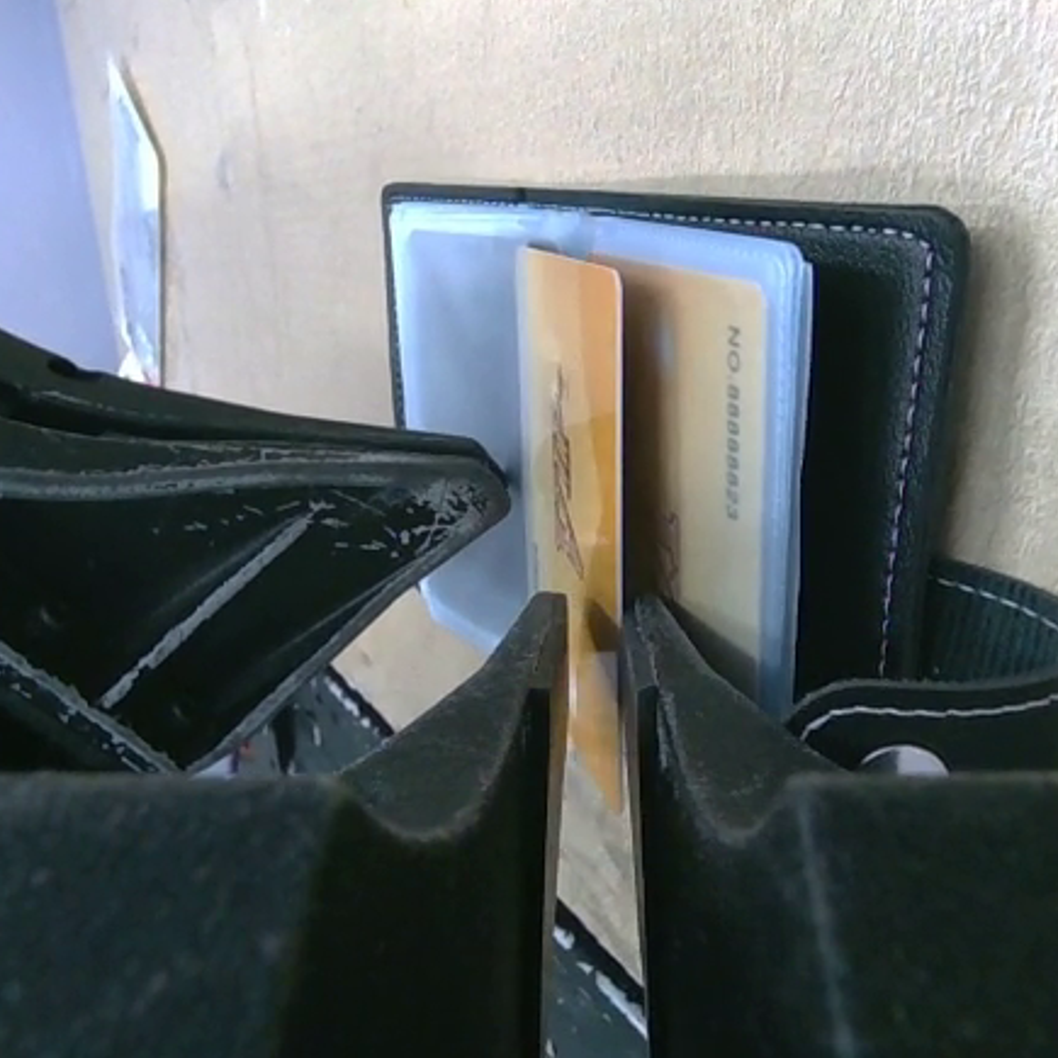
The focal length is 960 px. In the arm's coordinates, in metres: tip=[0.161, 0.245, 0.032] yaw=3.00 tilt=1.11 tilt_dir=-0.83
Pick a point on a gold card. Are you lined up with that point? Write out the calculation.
Gold card: at (572, 302)
Going straight down, the gripper lands at: (610, 608)
Error right in the image ≈ -0.013 m
Error up in the image ≈ 0.047 m
Image right, in the arm's axes = (cos(yaw), sin(yaw)) = (cos(3.00), sin(3.00)) = (-0.990, 0.141)
Image up, in the arm's axes = (-sin(yaw), cos(yaw)) = (-0.141, -0.990)
Move = error right × image right + error up × image up = -0.013 × (-0.990, 0.141) + 0.047 × (-0.141, -0.990) = (0.006, -0.048) m
Target = tip + move = (0.161, 0.245) + (0.006, -0.048) = (0.167, 0.197) m
Distance to move = √(0.006² + (-0.048)²) = 0.048 m
Lined up (within 0.02 m)? 0.048 ≥ 0.02, so no
